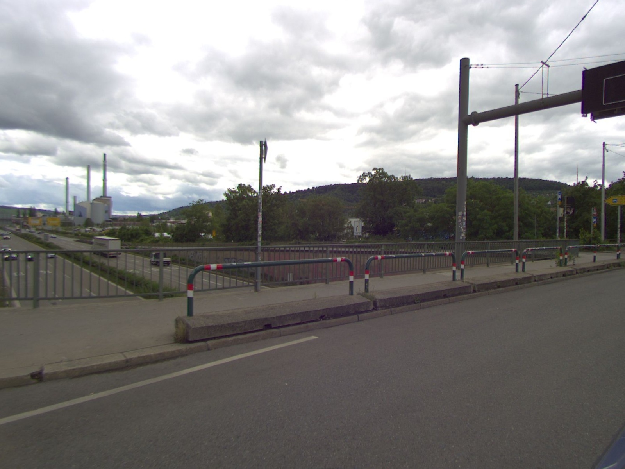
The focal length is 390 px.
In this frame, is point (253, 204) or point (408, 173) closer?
point (408, 173)

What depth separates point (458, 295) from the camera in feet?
28.1

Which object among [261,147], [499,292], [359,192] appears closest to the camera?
[261,147]

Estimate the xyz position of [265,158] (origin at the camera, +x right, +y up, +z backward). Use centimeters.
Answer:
(-103, 162, -870)

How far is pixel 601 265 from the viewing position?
14613mm

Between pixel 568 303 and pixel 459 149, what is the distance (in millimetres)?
8092

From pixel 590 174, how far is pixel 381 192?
27090 mm

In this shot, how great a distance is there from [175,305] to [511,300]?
113ft

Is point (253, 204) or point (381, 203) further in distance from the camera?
point (253, 204)

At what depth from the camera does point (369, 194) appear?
56.7m

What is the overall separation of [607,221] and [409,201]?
25166mm

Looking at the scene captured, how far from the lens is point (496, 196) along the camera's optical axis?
4592 centimetres

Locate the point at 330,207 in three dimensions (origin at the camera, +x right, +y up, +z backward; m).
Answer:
(3.29, 4.61, -68.11)

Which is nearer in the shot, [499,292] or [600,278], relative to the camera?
[499,292]

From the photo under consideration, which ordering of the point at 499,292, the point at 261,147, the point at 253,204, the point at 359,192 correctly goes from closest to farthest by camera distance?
1. the point at 261,147
2. the point at 499,292
3. the point at 359,192
4. the point at 253,204

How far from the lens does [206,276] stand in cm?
5785

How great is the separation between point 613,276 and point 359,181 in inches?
1911

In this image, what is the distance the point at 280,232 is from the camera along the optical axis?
72.6m

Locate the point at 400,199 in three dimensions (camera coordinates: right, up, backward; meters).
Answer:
(14.02, 5.37, -60.88)

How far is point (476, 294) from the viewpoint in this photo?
9000mm

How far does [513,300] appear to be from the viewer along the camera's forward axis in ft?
27.3

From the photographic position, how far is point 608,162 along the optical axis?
4169 cm

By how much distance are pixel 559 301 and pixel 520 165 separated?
22.6 m
